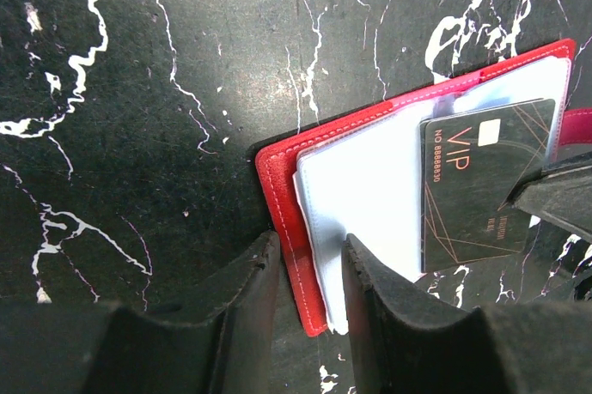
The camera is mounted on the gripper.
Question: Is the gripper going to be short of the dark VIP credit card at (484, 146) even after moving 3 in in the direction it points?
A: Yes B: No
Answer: B: No

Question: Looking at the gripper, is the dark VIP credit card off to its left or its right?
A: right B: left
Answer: A: right

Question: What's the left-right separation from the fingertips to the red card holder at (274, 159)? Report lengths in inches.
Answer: 0.5 in to the left

